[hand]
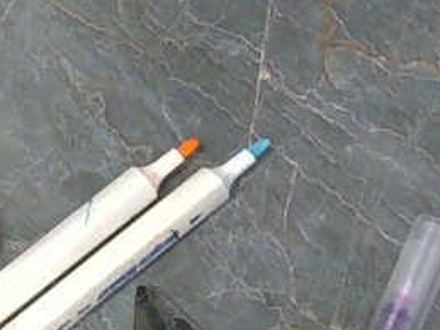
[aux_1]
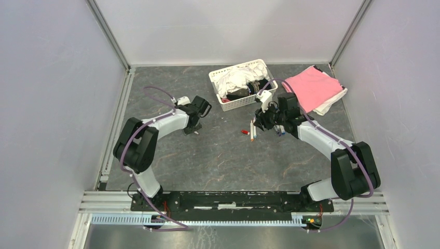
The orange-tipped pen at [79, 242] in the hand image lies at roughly 9 in from the camera.
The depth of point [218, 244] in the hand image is 9 in.
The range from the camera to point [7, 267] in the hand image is 9 in.
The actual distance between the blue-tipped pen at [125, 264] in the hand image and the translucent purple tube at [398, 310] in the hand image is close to 3 in.
